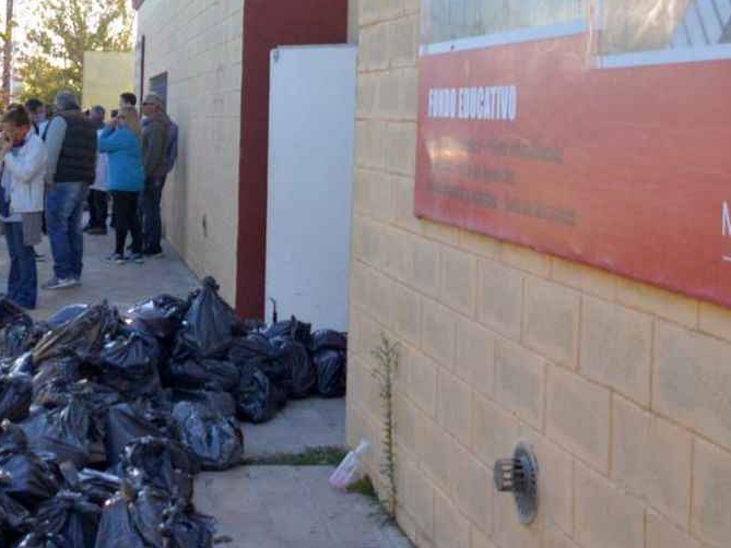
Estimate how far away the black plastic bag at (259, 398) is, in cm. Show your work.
Endpoints: (256, 364), (256, 424)
Physical size ≈ 33.0 cm
Size in pixels = 424 - 364 = 60 px
Focal length ≈ 1290 px
Depth = focal length · physical size / size in pixels = 1290 · 33.0 / 60 = 709.5 cm
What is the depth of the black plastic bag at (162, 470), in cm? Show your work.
Endpoints: (122, 454), (193, 489)
Physical size ≈ 32.4 cm
Size in pixels = √((193 - 122)² + (489 - 454)²) = 79 px
Depth = focal length · physical size / size in pixels = 1290 · 32.4 / 79 = 529.1 cm
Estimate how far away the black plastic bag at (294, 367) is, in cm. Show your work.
Endpoints: (288, 336), (305, 398)
Physical size ≈ 37.3 cm
Size in pixels = √((305 - 288)² + (398 - 336)²) = 64 px
Depth = focal length · physical size / size in pixels = 1290 · 37.3 / 64 = 751.8 cm
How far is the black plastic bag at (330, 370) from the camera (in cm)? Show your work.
Endpoints: (330, 349), (330, 398)
Physical size ≈ 29.0 cm
Size in pixels = 398 - 349 = 49 px
Depth = focal length · physical size / size in pixels = 1290 · 29.0 / 49 = 763.5 cm
